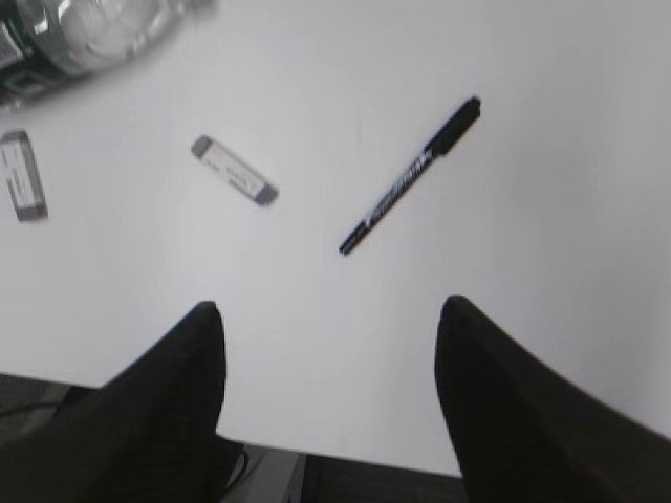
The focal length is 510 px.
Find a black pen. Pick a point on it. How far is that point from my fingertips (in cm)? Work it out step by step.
Where the fingertips would meet: pixel (332, 340), depth ≈ 12.1 cm
Black pen: pixel (467, 114), depth ≈ 33.2 cm
Forward = object depth − fingertip depth = 33.2 − 12.1 = 21.1 cm
Right of the fingertips ≈ 8.4 cm
Down from the fingertips ≈ -10.1 cm
Total distance = √(forward² + right² + down²) = √(21.1² + 8.4² + (-10.1)²) = 24.9 cm
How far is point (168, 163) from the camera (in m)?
0.353
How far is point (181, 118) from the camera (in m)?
0.349
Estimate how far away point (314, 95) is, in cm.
34.4
